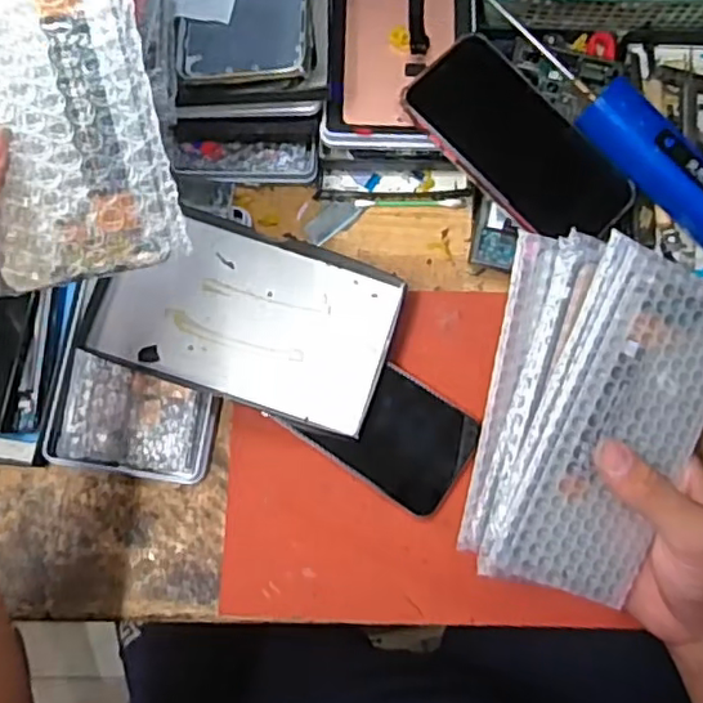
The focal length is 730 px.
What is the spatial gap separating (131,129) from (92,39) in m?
0.037

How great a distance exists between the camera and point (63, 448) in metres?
0.456

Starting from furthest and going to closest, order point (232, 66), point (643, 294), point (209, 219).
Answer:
point (209, 219), point (232, 66), point (643, 294)

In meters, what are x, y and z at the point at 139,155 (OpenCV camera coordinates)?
(-0.091, -0.084, 0.313)

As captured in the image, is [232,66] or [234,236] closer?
[232,66]

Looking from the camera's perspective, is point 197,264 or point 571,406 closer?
point 571,406

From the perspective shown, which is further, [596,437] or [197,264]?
[197,264]

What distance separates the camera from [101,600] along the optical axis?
0.448 m

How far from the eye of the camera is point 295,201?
506mm

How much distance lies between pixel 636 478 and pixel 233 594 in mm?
241

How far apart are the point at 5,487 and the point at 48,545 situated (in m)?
0.047

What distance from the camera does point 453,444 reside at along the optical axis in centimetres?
44.7

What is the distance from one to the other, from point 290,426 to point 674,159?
28.7 cm

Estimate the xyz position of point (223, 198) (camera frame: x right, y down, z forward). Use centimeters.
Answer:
(-8.5, -10.1, 48.1)

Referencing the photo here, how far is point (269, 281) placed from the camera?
0.463m

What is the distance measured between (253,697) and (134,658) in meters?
0.122

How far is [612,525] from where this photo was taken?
37.3 centimetres

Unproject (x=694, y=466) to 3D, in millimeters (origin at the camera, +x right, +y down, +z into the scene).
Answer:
(183, 61, 386)

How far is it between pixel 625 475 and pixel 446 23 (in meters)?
0.309

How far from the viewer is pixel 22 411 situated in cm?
46.0

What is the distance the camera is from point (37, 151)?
299 millimetres

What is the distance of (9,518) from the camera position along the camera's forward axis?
1.511ft

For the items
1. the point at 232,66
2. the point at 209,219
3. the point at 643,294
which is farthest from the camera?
the point at 209,219
